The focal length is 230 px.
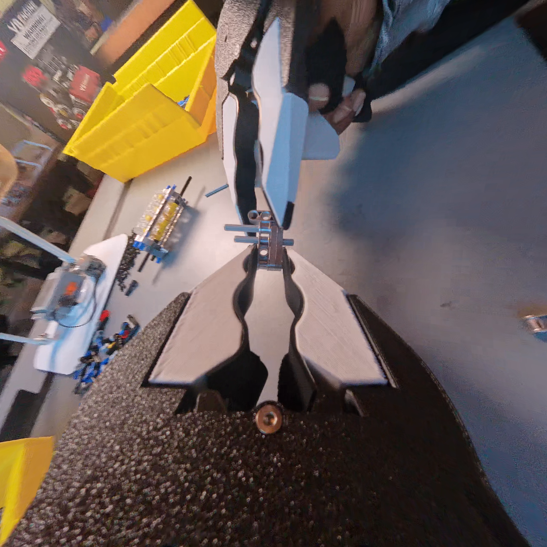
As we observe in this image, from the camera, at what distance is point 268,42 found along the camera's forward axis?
0.121 meters

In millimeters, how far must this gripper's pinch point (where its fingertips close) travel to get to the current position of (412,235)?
101

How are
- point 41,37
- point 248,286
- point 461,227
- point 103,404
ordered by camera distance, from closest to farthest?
point 103,404
point 248,286
point 461,227
point 41,37

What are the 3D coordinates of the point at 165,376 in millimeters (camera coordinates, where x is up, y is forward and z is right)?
(-29, 65, -30)

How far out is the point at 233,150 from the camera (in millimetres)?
159

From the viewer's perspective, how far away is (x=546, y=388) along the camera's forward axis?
0.350ft

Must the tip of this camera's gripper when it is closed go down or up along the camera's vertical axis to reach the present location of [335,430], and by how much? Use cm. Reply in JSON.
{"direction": "down", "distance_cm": 4.9}

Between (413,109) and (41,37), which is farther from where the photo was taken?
(41,37)

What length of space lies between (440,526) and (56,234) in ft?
10.497

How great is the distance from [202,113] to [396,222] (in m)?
0.342

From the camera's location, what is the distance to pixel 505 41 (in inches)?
7.31

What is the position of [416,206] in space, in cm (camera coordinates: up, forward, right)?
(5.0, 17.0, 10.6)

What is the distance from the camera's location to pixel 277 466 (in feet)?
0.147

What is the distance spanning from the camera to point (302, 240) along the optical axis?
0.691 ft

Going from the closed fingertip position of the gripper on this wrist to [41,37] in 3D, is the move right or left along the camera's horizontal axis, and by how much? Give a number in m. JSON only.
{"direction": "left", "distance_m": 0.443}

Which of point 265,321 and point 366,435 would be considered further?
point 265,321

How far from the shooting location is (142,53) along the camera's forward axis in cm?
44.3

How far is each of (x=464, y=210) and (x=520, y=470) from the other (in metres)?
0.140

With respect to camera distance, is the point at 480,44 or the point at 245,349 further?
the point at 480,44

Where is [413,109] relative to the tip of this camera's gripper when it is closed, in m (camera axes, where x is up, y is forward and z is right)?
(0.132, 0.052, 0.125)

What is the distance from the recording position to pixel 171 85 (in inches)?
18.80

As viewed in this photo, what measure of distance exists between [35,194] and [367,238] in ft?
6.471

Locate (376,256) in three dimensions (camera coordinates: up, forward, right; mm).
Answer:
(12, 171, 76)

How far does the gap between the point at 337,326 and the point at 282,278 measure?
0.126 meters

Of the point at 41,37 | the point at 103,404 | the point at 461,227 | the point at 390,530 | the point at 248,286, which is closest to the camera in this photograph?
the point at 390,530

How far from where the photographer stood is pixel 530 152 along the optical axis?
0.483 feet

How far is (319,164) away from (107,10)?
2.969 feet
